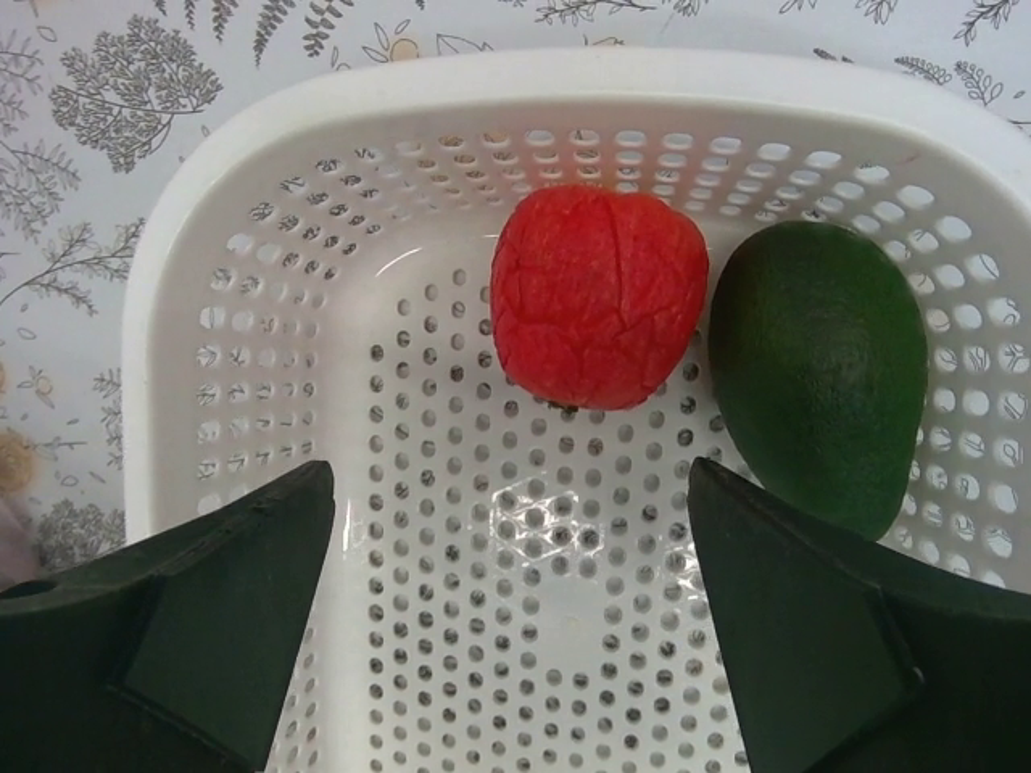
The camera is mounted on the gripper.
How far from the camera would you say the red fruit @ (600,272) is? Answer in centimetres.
around 16.3 cm

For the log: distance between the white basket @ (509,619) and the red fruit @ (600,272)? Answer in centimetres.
around 15.1 cm

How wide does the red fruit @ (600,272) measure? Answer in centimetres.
around 5.9 cm

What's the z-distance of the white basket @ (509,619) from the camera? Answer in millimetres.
around 250 mm

